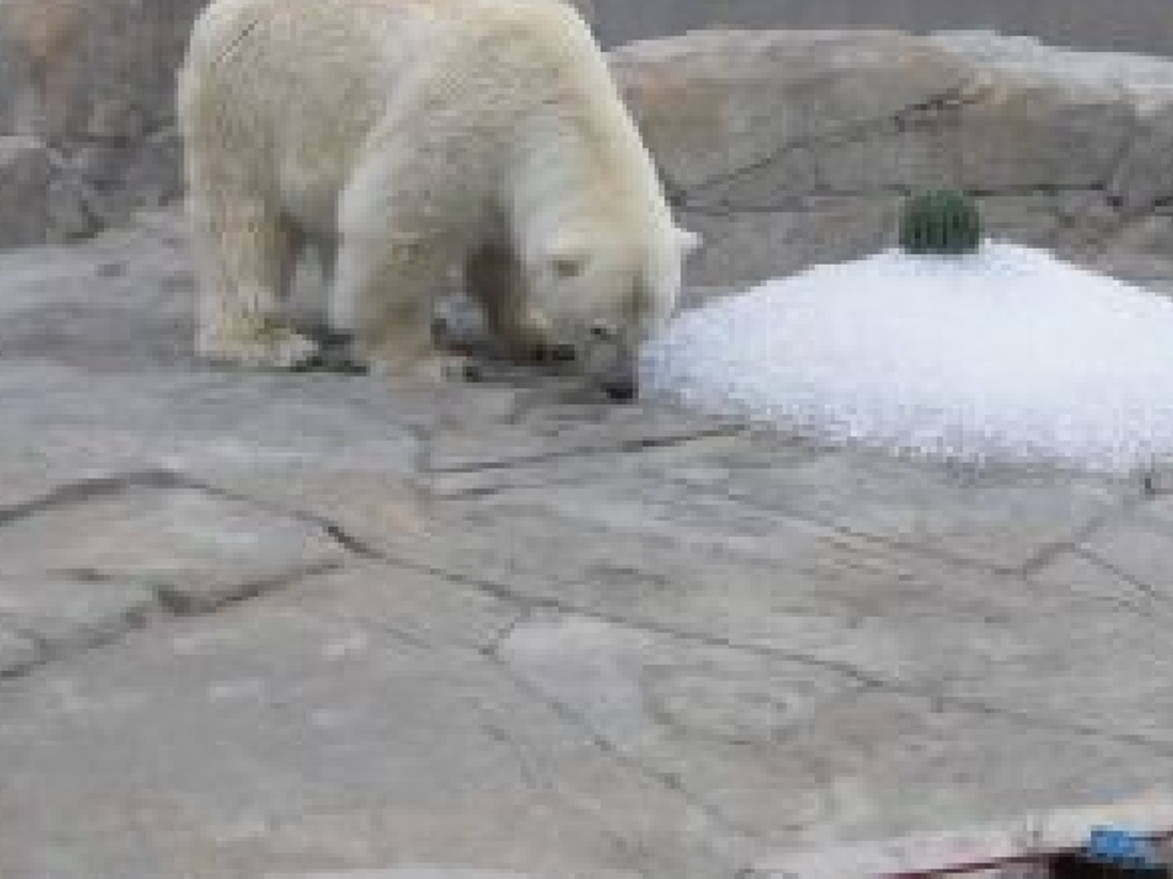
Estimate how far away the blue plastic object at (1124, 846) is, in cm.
457.8
